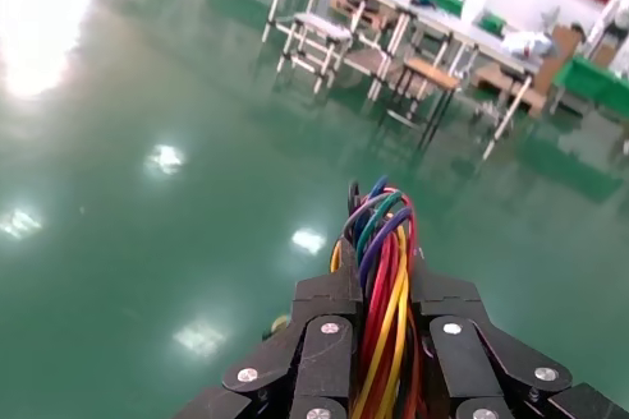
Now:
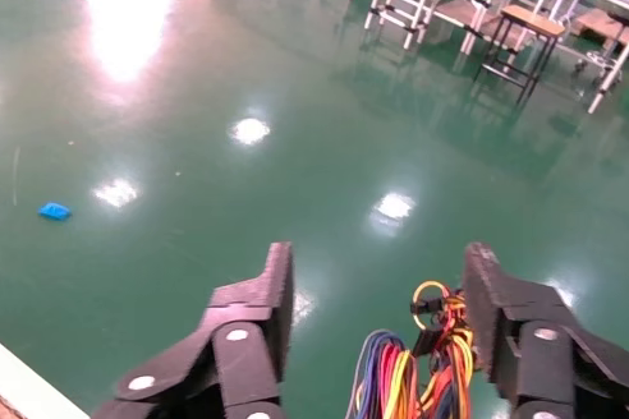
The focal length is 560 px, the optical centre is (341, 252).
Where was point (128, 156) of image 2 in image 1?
[30, 190]
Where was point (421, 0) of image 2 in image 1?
[330, 48]
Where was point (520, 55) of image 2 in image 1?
[423, 103]
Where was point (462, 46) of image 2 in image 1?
[368, 93]
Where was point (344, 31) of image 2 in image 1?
[257, 72]
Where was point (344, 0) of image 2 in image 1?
[258, 43]
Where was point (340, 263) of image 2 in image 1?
[245, 298]
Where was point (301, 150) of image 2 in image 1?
[210, 187]
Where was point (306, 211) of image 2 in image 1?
[212, 247]
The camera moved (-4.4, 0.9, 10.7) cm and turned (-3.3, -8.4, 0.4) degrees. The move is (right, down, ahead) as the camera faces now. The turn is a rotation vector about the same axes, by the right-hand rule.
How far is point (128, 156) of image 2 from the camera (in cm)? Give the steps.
In image 1: (30, 190)
Lens distortion: small
Corrected for the turn = (30, 190) rotated by (3.3, 8.4, -0.4) degrees = (128, 164)
Disparity in y = 164 - 156 = 8 px, too small to triangulate
Depth ~ 199.7 cm
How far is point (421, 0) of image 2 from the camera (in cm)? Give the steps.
In image 1: (330, 48)
Lens distortion: small
Corrected for the turn = (330, 48) rotated by (3.3, 8.4, -0.4) degrees = (412, 9)
Disparity in x = 412 - 421 = -9 px, too small to triangulate
Depth ~ 376.6 cm
